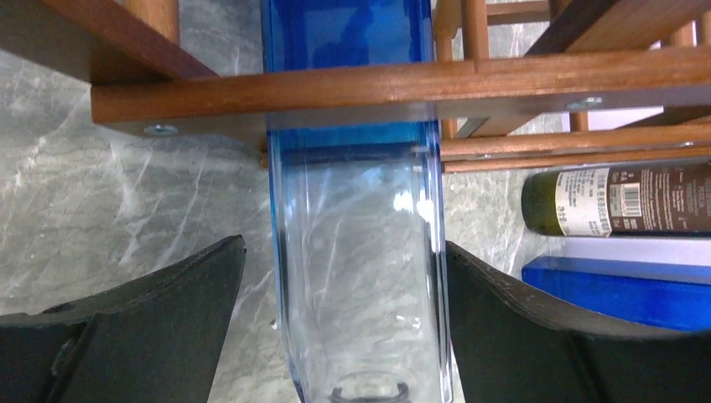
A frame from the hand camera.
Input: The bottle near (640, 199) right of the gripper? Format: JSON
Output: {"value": true}
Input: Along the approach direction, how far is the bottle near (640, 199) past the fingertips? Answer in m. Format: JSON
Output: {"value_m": 0.126}
